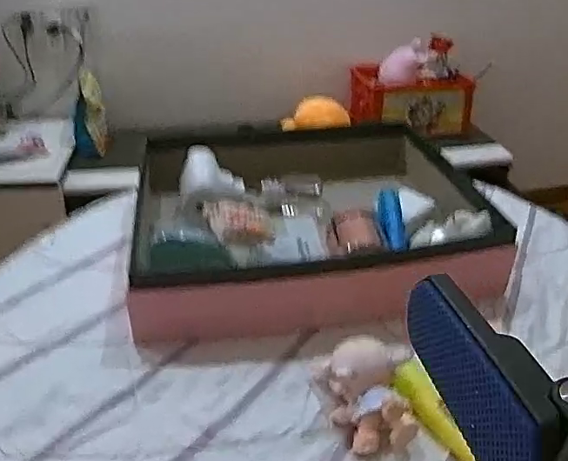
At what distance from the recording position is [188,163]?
477 mm

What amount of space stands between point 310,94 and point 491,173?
0.578 m

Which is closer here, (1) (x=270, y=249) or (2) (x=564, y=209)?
(1) (x=270, y=249)

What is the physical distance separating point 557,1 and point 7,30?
1.773 metres

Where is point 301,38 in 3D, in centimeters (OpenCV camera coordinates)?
(6.0, -54.0, 146.5)

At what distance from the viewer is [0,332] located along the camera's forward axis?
33.8 cm

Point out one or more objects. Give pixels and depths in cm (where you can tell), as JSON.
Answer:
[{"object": "doll", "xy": [364, 391], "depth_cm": 30.2}, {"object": "highlighter", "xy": [434, 409]}]

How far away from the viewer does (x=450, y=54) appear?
157.4 cm

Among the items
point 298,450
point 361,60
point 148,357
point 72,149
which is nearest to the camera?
point 298,450

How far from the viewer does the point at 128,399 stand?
30.4 cm

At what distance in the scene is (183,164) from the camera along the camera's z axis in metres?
0.526

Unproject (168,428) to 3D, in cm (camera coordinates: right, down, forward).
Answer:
(-6.1, 11.5, 28.9)

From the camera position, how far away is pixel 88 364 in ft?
1.067

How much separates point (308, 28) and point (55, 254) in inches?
47.85

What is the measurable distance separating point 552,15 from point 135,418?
5.985 ft

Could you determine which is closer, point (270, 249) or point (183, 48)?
point (270, 249)

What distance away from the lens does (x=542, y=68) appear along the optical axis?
65.45 inches

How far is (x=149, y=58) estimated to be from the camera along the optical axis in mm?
1414
